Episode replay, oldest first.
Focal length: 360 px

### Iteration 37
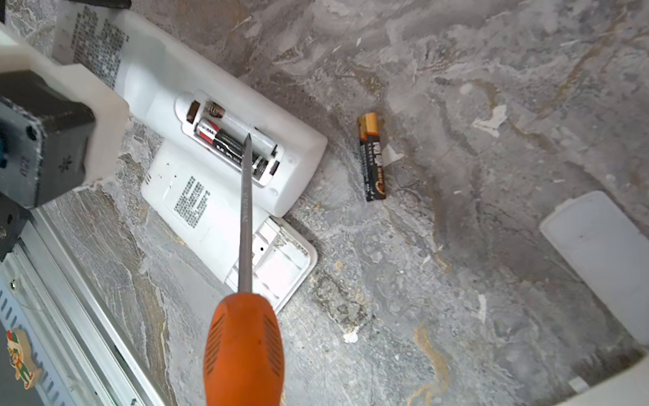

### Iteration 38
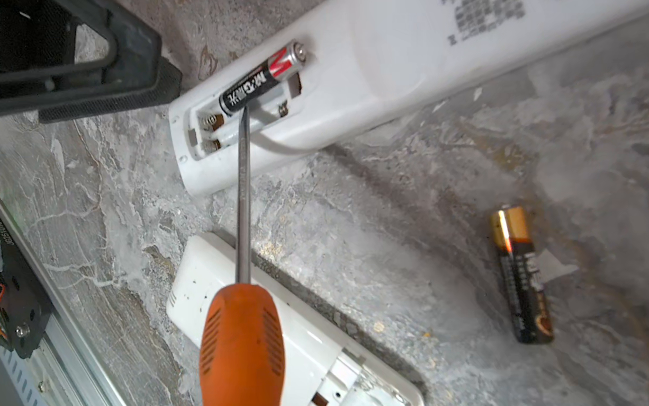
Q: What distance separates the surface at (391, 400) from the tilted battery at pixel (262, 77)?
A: around 13.1 cm
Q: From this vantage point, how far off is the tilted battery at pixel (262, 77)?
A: around 14.6 cm
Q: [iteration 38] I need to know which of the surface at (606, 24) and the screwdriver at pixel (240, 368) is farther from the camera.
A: the surface at (606, 24)
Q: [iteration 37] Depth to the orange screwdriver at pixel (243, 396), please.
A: around 7.4 cm
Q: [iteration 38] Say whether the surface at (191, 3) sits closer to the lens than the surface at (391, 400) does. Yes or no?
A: no
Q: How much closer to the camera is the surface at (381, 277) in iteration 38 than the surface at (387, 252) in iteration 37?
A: 4.8 cm
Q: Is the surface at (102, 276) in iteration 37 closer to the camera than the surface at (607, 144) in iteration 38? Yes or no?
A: no
